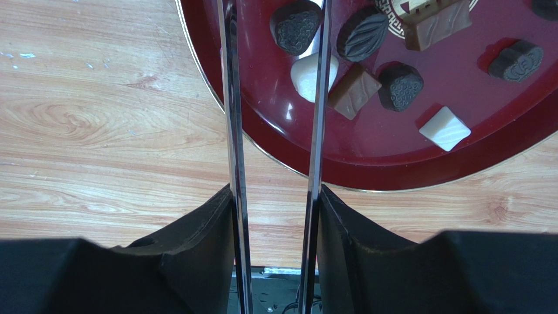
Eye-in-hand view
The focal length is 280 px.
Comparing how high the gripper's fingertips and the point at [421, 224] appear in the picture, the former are higher.
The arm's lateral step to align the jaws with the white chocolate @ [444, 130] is 13.0 cm right.
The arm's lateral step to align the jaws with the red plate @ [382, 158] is 9.5 cm right.
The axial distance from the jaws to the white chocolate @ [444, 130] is 7.0 cm.
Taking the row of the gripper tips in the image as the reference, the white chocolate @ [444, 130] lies above it.
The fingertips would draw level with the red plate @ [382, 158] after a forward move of 7.4 cm.
